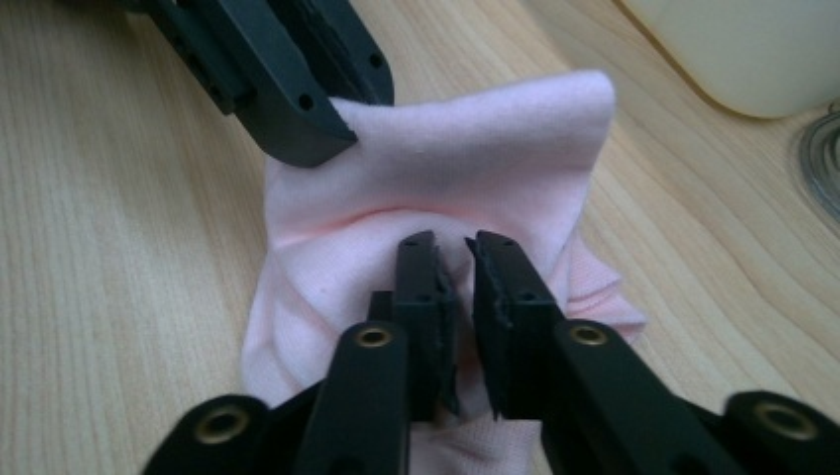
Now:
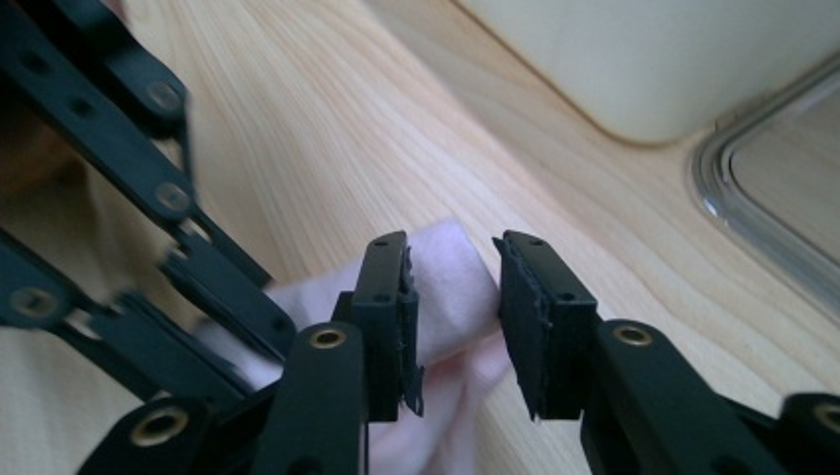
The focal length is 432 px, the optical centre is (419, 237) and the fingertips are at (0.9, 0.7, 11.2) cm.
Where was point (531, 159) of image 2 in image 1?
[626, 115]
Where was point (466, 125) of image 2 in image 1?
[558, 66]
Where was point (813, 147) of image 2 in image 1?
out of view
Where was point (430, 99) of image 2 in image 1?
[522, 35]
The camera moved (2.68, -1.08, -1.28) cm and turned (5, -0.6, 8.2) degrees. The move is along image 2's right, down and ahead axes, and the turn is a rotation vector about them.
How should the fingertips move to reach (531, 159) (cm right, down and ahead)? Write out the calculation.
Match in image 1: (626, 115)
Lens distortion: small
Without the rotation = (626, 115) rotated by (-5, 0.6, -8.2) degrees = (610, 126)
Shift in x = 610 − 531 = 79 px
Pixels from centre = 610 − 419 = 191 px
Depth = (focal length × move right − pixels from centre × move ahead) ÷ shift = (432 × 2.68 − 191 × (-1.28)) ÷ 79 = (1157.76 − (-244.48)) ÷ 79 = 1402.24 ÷ 79 = 17.7 cm
Right of the camera = (x − centre x) × depth ÷ focal length = (531 − 419) × 17.7 ÷ 432 = 4.6 cm
Down from the camera = (y − centre y) × depth ÷ focal length = (159 − 237) × 17.7 ÷ 432 = -3.2 cm
From the fingertips = (right, down, depth) − fingertips = (4.6, -3.2, 17.7) − (0.9, 0.7, 11.2) = (3.7, -3.9, 6.5) cm
Is that point where the fingertips would close? no
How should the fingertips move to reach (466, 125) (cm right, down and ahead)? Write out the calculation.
Match in image 1: (558, 66)
Lens distortion: small
Without the rotation = (558, 66) rotated by (-5, 0.6, -8.2) degrees = (536, 90)
Shift in x = 536 − 466 = 70 px
Pixels from centre = 536 − 419 = 117 px
Depth = (focal length × move right − pixels from centre × move ahead) ÷ shift = (432 × 2.68 − 117 × (-1.28)) ÷ 70 = (1157.76 − (-149.76)) ÷ 70 = 1307.52 ÷ 70 = 18.7 cm
Right of the camera = (x − centre x) × depth ÷ focal length = (466 − 419) × 18.7 ÷ 432 = 2.0 cm
Down from the camera = (y − centre y) × depth ÷ focal length = (125 − 237) × 18.7 ÷ 432 = -4.8 cm
From the fingertips = (right, down, depth) − fingertips = (2.0, -4.8, 18.7) − (0.9, 0.7, 11.2) = (1.1, -5.5, 7.5) cm
Is that point where the fingertips would close? no
